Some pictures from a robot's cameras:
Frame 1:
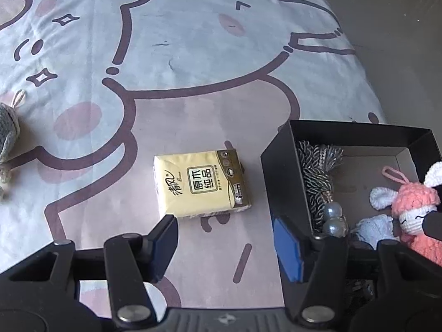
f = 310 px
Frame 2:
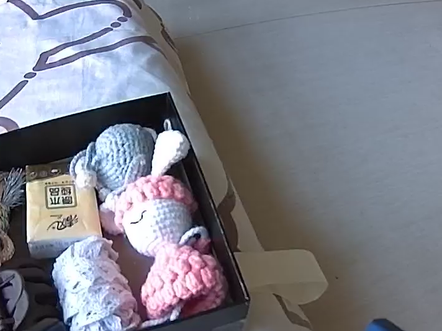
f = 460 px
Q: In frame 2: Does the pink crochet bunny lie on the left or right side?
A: left
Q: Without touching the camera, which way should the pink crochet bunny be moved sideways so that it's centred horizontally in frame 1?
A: left
